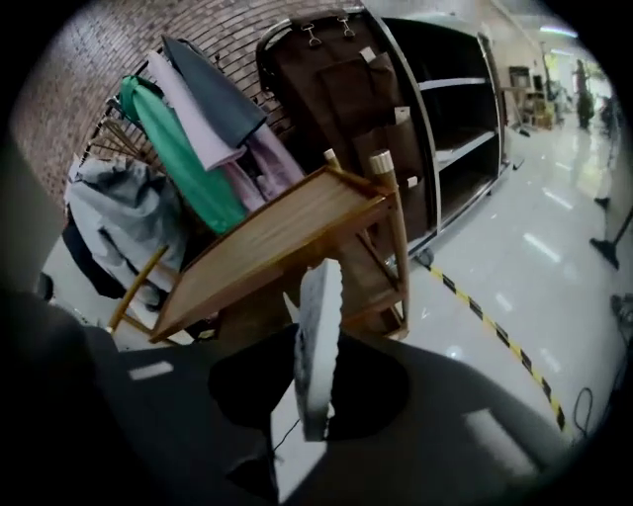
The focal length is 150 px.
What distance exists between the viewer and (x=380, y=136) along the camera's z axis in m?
0.333

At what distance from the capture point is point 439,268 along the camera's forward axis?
658mm

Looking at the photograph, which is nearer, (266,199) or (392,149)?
(392,149)

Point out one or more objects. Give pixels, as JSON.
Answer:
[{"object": "slipper", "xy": [316, 341]}]

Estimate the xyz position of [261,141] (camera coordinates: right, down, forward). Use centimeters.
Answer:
(-16.8, -33.5, 38.1)

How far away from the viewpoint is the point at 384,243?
1.841 feet

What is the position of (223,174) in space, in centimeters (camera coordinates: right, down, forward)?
(-25.5, -21.0, 34.2)

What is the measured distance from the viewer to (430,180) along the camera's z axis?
1.432 feet

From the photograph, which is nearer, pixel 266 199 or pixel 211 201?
pixel 211 201

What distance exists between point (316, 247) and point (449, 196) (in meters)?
0.913

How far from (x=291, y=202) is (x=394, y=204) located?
0.784 feet

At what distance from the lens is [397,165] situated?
396 mm

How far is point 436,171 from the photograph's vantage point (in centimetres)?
40.4

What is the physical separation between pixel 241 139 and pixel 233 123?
0.048m

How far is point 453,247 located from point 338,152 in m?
0.799

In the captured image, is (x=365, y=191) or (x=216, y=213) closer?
(x=365, y=191)

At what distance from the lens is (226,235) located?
1.382 feet

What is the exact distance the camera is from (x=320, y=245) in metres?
0.151
